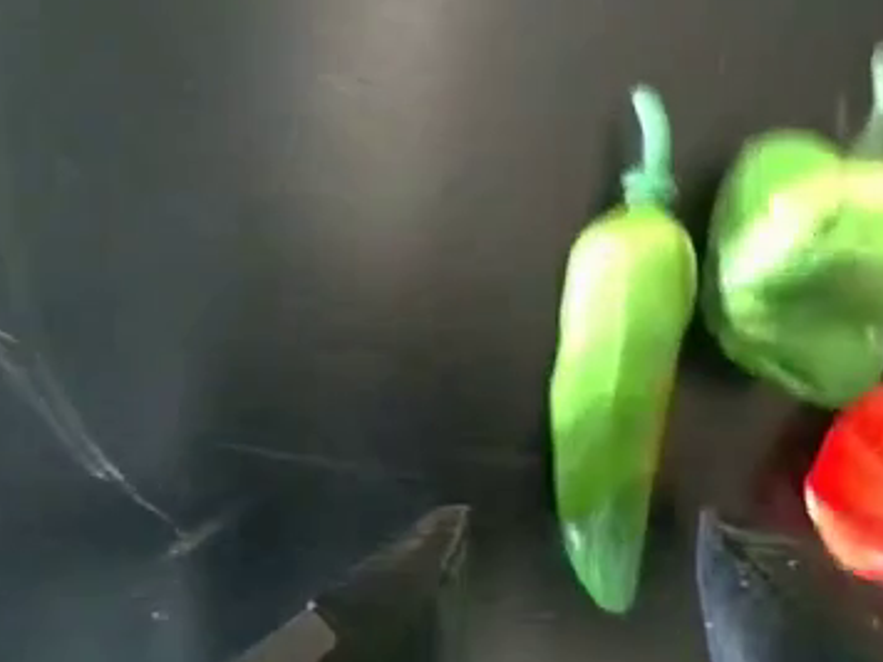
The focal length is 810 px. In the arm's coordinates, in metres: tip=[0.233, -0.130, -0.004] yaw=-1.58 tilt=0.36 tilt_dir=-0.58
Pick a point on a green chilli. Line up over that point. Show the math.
Green chilli: pixel (618, 402)
Spot straight below the gripper: (595, 548)
Offset right in the image ~ 0.000 m
Offset up in the image ~ 0.020 m
Image right, in the arm's axes = (cos(yaw), sin(yaw)) = (cos(-1.58), sin(-1.58)) = (-0.009, -1.000)
Image up, in the arm's axes = (-sin(yaw), cos(yaw)) = (1.000, -0.009)
Move = offset right * image right + offset up * image up = 0.000 * (-0.009, -1.000) + 0.020 * (1.000, -0.009) = (0.020, 0.000) m
Goal = tip + move = (0.233, -0.130) + (0.020, 0.000) = (0.253, -0.130) m
Length of the move = sqrt(0.020**2 + 0.000**2) = 0.02000 m
Lined up before the move (within 0.02 m)? 0.02000 >= 0.02, so no
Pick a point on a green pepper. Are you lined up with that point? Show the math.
Green pepper: pixel (832, 236)
Spot straight below the gripper: (595, 548)
Offset right in the image ~ 0.021 m
Offset up in the image ~ 0.038 m
Image right, in the arm's axes = (cos(yaw), sin(yaw)) = (cos(-1.58), sin(-1.58)) = (-0.009, -1.000)
Image up, in the arm's axes = (-sin(yaw), cos(yaw)) = (1.000, -0.009)
Move = offset right * image right + offset up * image up = 0.021 * (-0.009, -1.000) + 0.038 * (1.000, -0.009) = (0.038, -0.021) m
Goal = tip + move = (0.233, -0.130) + (0.038, -0.021) = (0.271, -0.151) m
Length of the move = sqrt(0.038**2 + (-0.021)**2) = 0.043 m
Lined up (within 0.02 m)? 0.043 >= 0.02, so no
